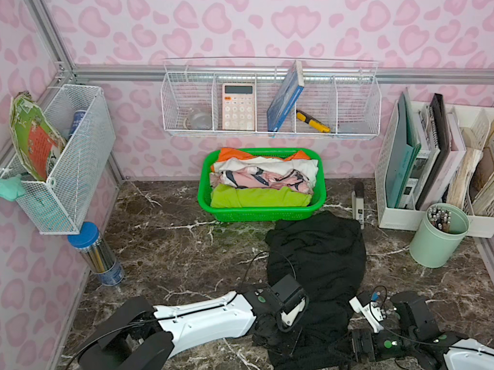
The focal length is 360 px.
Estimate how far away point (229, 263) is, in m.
1.020
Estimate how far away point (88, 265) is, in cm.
90.2
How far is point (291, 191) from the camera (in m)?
1.070
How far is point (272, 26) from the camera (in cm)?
90.2
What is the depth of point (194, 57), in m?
0.956
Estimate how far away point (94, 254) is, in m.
0.877
